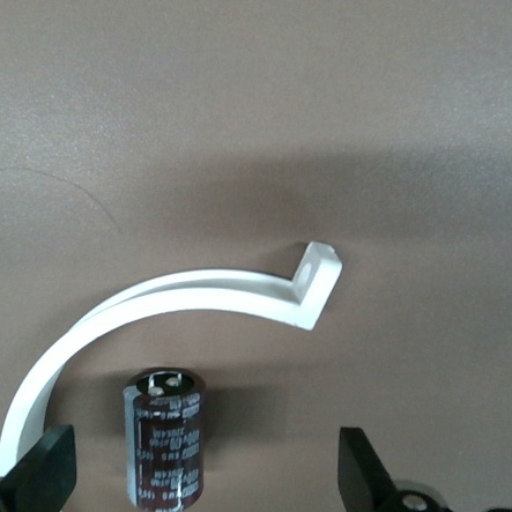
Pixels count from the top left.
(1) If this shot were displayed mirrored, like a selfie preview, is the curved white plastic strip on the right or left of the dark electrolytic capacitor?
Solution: Left.
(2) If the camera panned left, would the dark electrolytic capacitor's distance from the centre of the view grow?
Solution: No.
